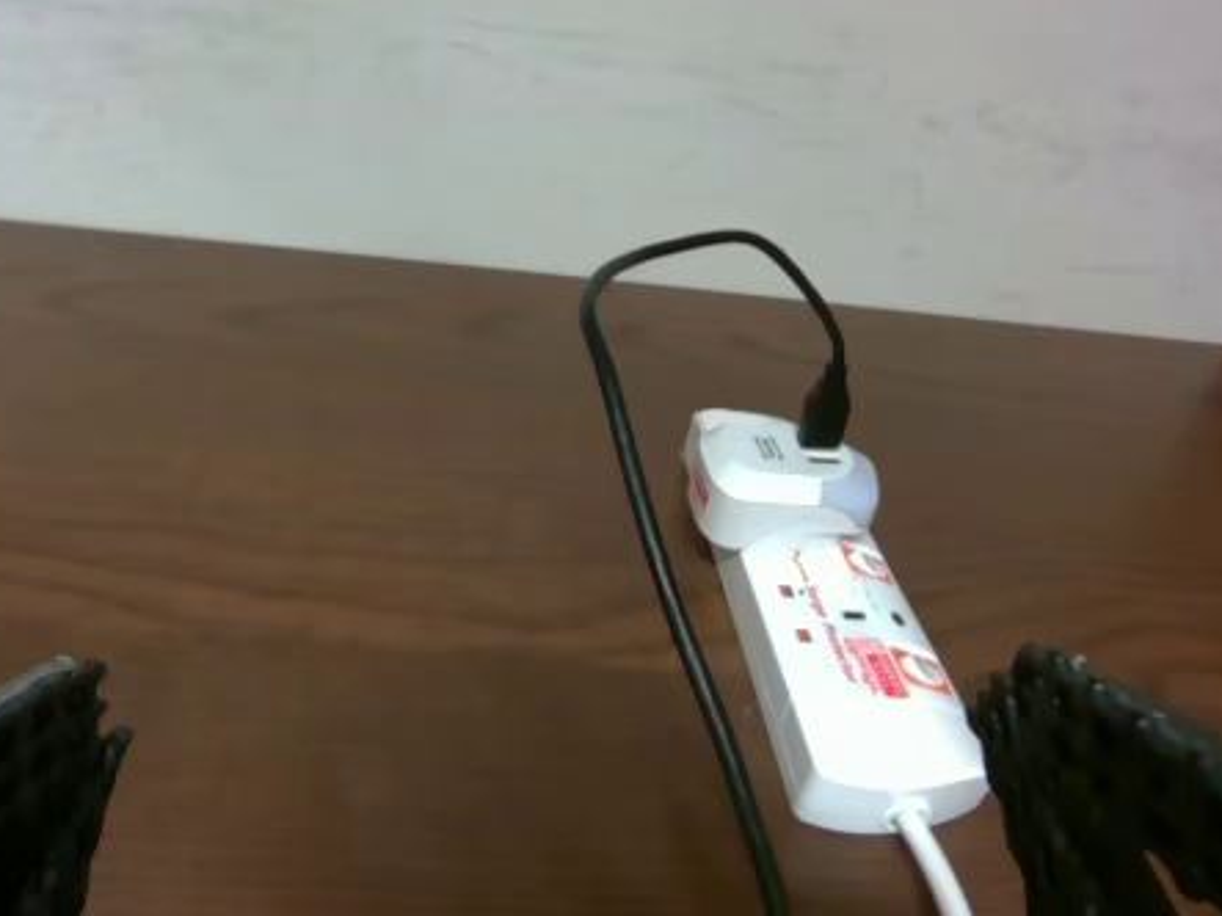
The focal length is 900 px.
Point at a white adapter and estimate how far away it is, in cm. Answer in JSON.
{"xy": [862, 710], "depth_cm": 27.5}
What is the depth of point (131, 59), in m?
0.534
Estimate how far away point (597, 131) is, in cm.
56.6
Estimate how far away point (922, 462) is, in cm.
45.2
